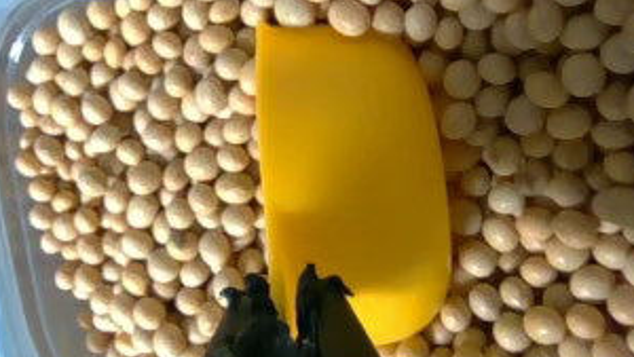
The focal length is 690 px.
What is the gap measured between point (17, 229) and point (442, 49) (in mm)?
104

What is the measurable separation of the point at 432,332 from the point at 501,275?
1.7 centimetres

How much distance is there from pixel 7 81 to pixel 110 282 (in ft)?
0.17

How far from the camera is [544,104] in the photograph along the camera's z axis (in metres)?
0.11

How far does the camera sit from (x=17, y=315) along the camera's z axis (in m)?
0.16

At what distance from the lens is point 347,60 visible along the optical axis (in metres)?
0.12

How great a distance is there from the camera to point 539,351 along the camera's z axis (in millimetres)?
122

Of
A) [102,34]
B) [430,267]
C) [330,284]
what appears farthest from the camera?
[102,34]

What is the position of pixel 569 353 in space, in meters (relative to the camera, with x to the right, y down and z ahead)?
(0.041, 0.028, 0.118)

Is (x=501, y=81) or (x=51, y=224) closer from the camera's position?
(x=501, y=81)

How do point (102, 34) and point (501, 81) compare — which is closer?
point (501, 81)

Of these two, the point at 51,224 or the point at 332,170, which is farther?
the point at 51,224

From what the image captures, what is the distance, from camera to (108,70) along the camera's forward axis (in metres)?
0.14

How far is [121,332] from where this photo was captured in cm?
16.2

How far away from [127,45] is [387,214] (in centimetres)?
6.5

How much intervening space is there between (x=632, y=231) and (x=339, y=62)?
0.05m

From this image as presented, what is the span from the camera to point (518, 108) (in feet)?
0.37

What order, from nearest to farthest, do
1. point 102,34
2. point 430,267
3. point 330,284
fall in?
point 330,284
point 430,267
point 102,34

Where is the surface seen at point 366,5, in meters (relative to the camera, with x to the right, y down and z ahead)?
(0.009, -0.030, 0.119)

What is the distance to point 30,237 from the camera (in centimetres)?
15.7

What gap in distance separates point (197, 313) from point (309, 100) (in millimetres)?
58

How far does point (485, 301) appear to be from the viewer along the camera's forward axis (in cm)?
12.4

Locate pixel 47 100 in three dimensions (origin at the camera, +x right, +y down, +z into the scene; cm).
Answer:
(-6.0, -1.7, 14.7)
